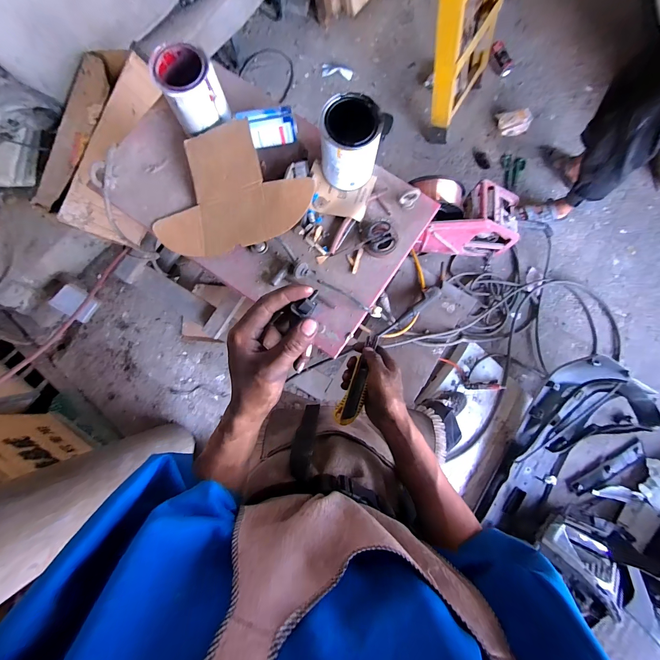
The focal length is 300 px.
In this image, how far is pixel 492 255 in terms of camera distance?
4.863ft

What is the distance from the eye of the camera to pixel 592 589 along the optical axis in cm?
102.0

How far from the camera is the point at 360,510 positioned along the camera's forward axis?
313mm

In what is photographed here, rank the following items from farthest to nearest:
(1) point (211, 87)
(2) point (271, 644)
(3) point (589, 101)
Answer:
(3) point (589, 101)
(1) point (211, 87)
(2) point (271, 644)

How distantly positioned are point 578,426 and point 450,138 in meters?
1.529

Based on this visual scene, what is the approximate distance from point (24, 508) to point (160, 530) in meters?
0.644

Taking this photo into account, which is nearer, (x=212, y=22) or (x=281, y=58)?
(x=212, y=22)

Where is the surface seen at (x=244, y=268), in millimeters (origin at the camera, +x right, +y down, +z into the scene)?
(-181, -130, 635)

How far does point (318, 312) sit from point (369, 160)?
0.329m

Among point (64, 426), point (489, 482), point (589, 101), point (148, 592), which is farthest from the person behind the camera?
point (589, 101)

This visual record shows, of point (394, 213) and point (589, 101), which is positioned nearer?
point (394, 213)

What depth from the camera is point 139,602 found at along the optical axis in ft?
0.692

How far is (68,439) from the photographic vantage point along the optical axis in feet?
4.461

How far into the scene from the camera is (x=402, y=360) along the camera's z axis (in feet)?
4.087

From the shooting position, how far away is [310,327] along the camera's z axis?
10.92 inches

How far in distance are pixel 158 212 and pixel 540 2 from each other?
2.397 metres

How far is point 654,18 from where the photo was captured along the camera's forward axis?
1250 mm

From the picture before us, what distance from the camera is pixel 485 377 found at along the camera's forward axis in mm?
1402

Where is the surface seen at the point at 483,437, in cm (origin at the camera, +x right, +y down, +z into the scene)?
(69.1, 48.5, 135.3)

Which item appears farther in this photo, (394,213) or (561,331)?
(561,331)

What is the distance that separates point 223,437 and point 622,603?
1543mm

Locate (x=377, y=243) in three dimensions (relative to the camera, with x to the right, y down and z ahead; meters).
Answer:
(0.097, -0.177, 0.615)

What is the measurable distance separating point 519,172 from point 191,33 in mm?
1714
